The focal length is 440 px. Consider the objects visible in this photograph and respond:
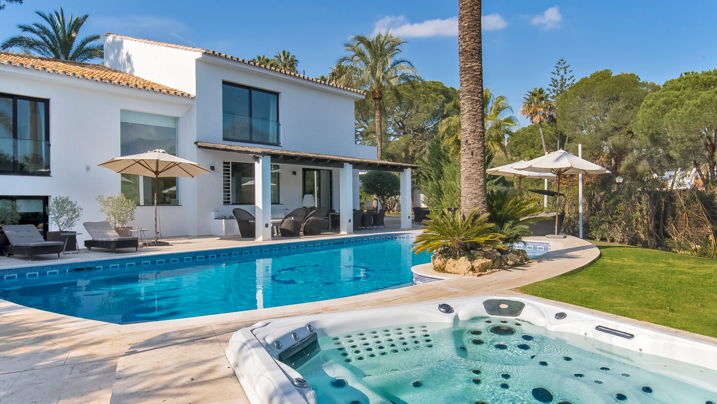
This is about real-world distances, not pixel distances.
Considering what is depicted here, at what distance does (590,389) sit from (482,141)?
543 cm

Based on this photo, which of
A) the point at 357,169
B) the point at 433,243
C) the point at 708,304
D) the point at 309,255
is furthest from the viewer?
the point at 357,169

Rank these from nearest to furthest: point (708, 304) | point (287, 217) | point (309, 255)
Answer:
point (708, 304)
point (309, 255)
point (287, 217)

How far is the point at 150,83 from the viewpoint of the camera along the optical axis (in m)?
15.6

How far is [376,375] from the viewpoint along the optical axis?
12.6 ft

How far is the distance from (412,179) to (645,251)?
58.0ft

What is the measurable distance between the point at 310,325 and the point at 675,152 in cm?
2445

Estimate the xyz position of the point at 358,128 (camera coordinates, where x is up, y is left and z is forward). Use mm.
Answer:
(5667, -7, 34673)

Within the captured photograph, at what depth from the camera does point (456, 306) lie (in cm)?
509

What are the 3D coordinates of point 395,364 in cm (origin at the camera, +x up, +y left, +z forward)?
(-152, -35, 405)

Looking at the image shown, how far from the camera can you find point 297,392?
2.52m

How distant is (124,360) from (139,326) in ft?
3.92

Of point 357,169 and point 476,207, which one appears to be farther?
point 357,169

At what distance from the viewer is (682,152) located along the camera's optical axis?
2187 centimetres

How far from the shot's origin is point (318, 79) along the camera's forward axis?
62.0 ft

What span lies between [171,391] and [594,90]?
3160cm

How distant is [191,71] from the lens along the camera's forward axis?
49.6ft

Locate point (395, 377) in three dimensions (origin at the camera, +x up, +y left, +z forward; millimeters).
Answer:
(-1548, -327, 3807)

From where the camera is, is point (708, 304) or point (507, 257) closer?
point (708, 304)

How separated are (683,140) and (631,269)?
1833 centimetres

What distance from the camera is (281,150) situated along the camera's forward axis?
1612 cm

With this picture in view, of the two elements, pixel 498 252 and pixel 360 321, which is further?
pixel 498 252

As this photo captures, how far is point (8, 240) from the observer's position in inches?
401
